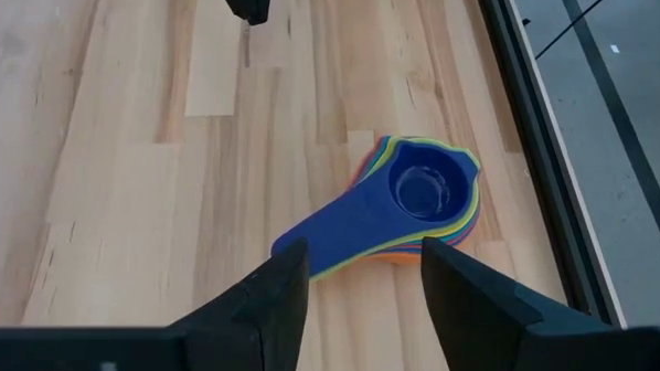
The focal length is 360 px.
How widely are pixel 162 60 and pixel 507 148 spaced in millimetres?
321

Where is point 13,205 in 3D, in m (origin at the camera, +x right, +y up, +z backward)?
(-0.238, -0.015, -0.268)

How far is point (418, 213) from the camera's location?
0.220 m

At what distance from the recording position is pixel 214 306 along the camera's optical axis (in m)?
0.064

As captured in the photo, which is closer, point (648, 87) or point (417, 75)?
point (417, 75)

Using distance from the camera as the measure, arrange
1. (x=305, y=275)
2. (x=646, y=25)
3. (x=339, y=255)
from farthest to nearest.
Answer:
1. (x=646, y=25)
2. (x=339, y=255)
3. (x=305, y=275)

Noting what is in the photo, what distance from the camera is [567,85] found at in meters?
1.451

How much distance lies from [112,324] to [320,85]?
0.811 feet

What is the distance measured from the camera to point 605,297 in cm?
25.1

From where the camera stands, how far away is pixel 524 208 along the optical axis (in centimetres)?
29.2

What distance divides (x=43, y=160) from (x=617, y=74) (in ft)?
6.354

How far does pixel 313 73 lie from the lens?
332 millimetres

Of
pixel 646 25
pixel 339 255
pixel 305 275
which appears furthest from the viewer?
pixel 646 25

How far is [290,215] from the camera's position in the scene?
0.911 feet

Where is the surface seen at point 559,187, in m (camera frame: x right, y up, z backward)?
(0.187, -0.001, -0.288)

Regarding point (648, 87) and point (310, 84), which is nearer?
point (310, 84)

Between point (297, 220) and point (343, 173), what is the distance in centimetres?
5.4

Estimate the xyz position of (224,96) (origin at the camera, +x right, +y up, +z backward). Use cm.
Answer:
(-9.3, 7.8, -31.6)

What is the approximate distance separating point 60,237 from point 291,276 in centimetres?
26.4

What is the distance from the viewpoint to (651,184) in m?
1.296

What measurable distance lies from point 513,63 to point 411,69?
94mm

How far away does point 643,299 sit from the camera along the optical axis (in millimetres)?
1136

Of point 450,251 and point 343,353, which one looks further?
point 343,353
